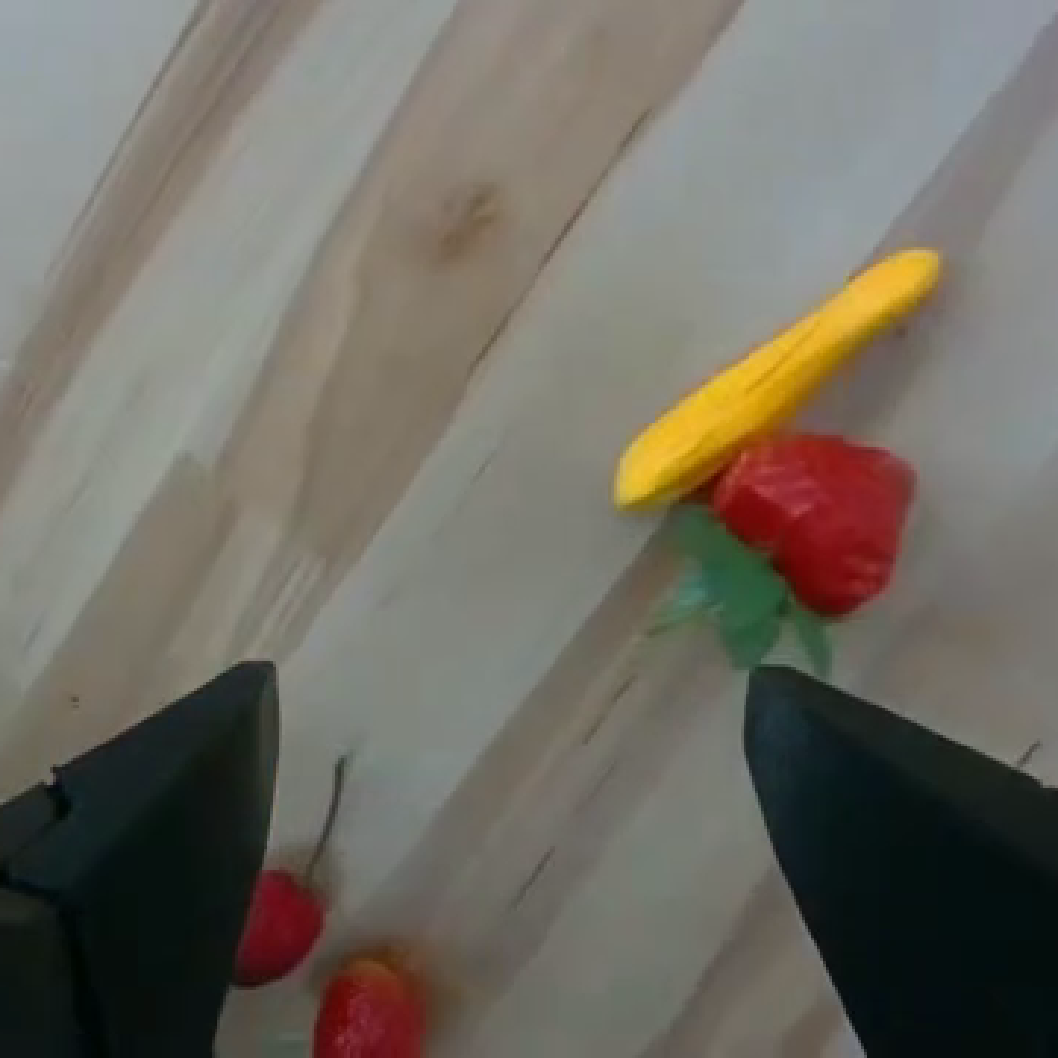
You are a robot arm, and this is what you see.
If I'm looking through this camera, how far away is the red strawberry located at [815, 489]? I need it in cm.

16 cm

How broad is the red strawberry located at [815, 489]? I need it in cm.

3 cm

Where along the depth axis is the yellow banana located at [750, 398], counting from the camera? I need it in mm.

165 mm

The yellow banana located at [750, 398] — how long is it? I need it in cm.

7 cm

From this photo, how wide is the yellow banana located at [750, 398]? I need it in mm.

12 mm

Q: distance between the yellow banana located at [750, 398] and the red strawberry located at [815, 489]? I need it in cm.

2 cm

